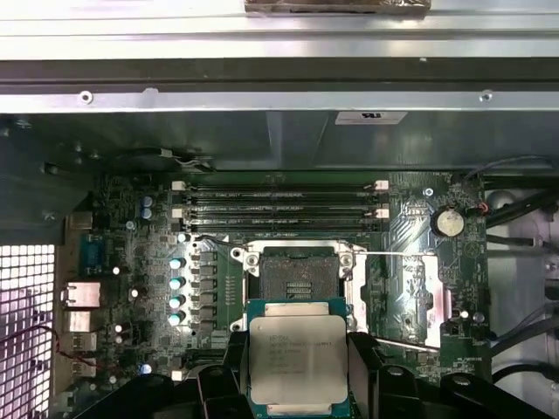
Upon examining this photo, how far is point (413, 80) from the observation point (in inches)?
4.65

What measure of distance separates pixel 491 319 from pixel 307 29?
28.3 cm

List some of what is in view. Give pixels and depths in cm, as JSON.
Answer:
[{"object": "board", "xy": [411, 218], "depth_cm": 26.4}, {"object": "flat square silvery-beige metal-topped cpu", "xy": [300, 351], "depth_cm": 15.2}]

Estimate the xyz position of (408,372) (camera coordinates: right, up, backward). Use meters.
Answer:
(0.043, -0.052, -0.112)

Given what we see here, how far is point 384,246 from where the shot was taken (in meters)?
0.262

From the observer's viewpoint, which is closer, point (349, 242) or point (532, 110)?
point (532, 110)

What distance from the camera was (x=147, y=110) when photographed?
0.120m

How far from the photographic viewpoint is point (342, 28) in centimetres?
29.7

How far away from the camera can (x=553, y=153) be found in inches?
8.34

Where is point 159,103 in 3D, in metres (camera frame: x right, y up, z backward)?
(-0.041, 0.038, -0.119)

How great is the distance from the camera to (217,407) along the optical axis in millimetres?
91

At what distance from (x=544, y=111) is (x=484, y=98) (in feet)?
0.073

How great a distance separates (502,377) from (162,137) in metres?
0.295

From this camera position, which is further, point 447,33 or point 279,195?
point 447,33

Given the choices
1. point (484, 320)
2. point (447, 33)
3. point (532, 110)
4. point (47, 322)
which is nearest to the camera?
point (532, 110)

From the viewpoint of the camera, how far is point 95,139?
18.7cm

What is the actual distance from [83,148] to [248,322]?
14.1 cm

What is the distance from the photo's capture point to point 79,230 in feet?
0.827
